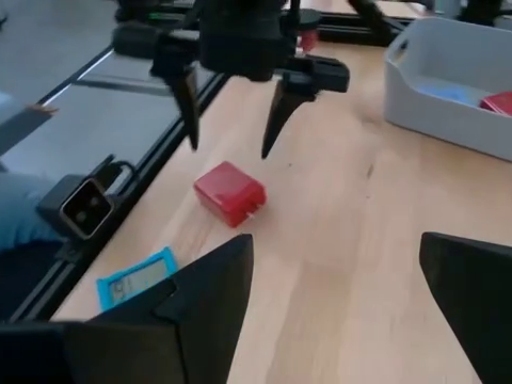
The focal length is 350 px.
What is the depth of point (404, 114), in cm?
40.9
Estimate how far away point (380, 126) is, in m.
0.430
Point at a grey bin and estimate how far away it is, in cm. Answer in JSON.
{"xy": [490, 82], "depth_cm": 45.9}
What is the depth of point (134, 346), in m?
0.047
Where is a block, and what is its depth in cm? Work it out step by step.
Location: (228, 192)
Endpoints: (207, 173), (254, 212)
Apparent size = sqrt((254 - 207)^2 + (212 - 173)^2) = 61 px
Actual size ≈ 6.1 cm
Distance = focal length * actual size / apparent size = 350 * 6.1 / 61 = 35.0 cm
